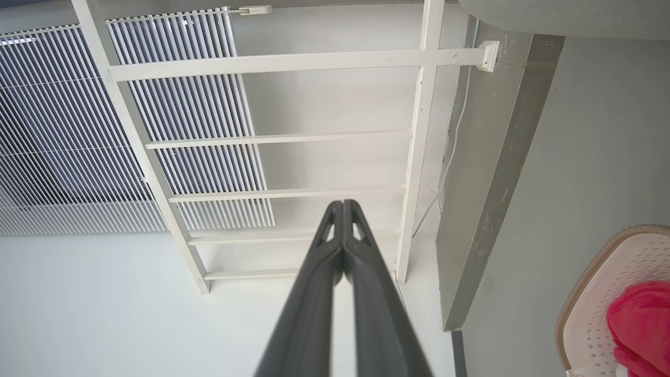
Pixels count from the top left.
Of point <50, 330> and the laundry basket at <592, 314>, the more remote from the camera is point <50, 330>.
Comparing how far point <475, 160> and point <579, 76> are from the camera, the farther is point <475, 160>.
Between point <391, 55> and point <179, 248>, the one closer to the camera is point <391, 55>.
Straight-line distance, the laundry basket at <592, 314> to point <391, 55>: 64.6 centimetres.
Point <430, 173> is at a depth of 107.5 centimetres.
